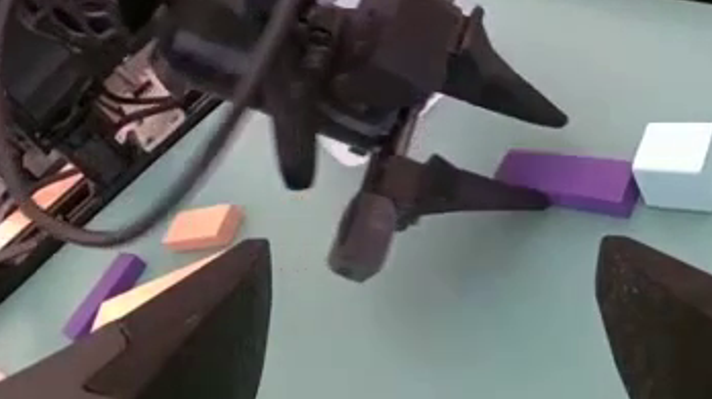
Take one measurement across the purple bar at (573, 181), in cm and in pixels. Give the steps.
Actual size ≈ 7.3 cm
Endpoints: (498, 171), (636, 190)
Apparent size = sqrt((636 - 498)^2 + (190 - 171)^2) = 139 px
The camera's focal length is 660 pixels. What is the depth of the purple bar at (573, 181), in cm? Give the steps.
Depth = focal length * actual size / apparent size = 660 * 7.3 / 139 = 34.7 cm
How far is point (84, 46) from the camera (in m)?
0.333
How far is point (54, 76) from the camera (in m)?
0.551
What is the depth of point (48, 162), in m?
0.628
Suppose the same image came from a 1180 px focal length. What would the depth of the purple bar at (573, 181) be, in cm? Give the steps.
Depth = focal length * actual size / apparent size = 1180 * 7.3 / 139 = 62.0 cm
